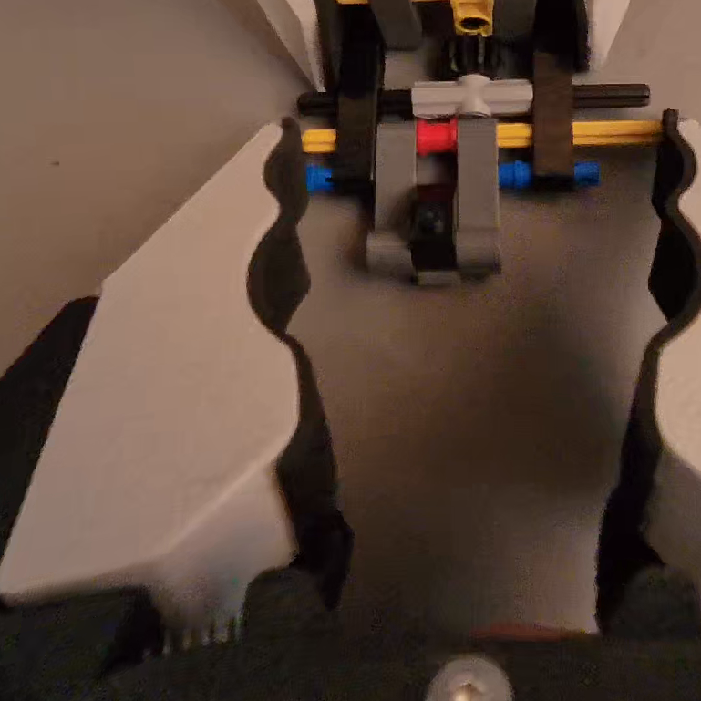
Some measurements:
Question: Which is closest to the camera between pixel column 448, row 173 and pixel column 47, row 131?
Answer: pixel column 448, row 173

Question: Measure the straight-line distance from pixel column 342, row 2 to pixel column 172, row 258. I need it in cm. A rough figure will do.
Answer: 6 cm

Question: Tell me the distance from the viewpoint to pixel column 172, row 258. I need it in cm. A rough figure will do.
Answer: 10 cm

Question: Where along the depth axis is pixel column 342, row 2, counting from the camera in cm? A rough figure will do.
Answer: 13 cm

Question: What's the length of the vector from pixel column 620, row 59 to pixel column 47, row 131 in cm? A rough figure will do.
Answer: 12 cm

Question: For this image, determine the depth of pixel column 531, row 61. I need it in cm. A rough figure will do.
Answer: 14 cm

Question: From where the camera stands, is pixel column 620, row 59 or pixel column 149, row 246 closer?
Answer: pixel column 149, row 246

